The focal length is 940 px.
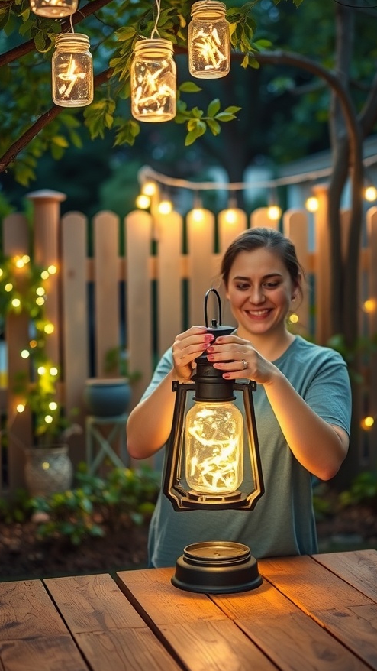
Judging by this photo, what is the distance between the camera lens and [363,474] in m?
5.88

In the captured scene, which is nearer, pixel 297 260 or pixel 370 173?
pixel 297 260

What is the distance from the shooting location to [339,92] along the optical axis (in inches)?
218

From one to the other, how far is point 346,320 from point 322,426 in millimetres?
3580

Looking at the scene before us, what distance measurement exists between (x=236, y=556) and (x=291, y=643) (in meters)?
0.37

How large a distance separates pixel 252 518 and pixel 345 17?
4.31 m

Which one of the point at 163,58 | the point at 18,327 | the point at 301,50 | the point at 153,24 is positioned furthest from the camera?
the point at 301,50

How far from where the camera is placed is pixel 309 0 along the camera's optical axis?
12.6 meters

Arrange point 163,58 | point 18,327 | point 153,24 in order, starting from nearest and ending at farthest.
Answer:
point 163,58 < point 153,24 < point 18,327

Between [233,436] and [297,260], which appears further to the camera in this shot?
[297,260]

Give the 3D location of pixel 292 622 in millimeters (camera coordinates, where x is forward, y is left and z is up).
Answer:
(2026, -224, -616)

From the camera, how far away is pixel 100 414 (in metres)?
5.55

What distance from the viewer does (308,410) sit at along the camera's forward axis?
2394mm

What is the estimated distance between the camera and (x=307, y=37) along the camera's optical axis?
47.6ft

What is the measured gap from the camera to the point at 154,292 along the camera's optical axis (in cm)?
737

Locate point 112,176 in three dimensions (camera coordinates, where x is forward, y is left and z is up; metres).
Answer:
(23.57, 1.91, 3.99)

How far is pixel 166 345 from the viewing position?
231 inches

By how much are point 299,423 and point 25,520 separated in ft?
11.0

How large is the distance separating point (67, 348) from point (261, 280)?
10.4 ft

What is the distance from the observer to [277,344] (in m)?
2.81

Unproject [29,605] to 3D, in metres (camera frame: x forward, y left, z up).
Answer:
(2.20, 0.37, -0.63)

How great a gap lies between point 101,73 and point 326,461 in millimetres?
1219

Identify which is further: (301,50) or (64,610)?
(301,50)
